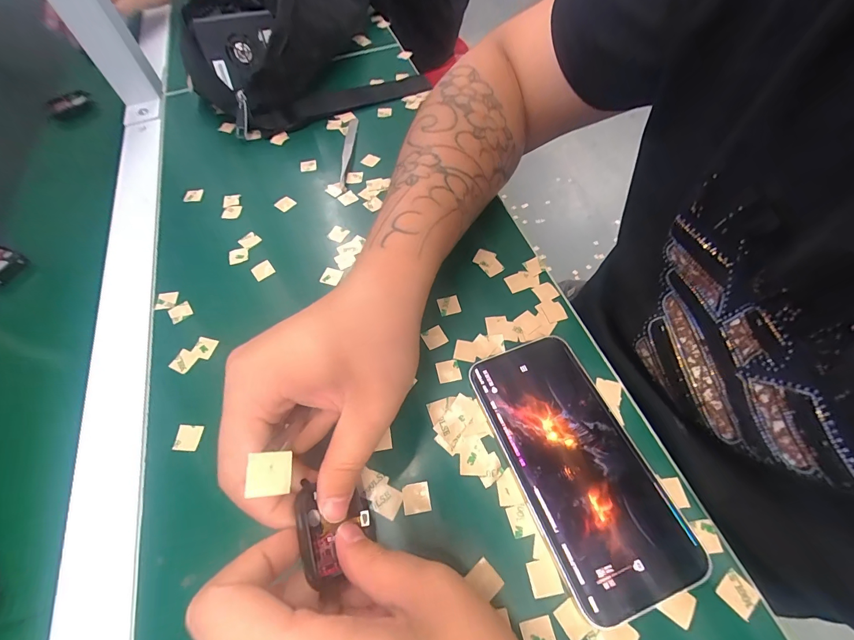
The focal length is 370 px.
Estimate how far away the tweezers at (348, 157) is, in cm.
37.2
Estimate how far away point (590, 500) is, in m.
0.21
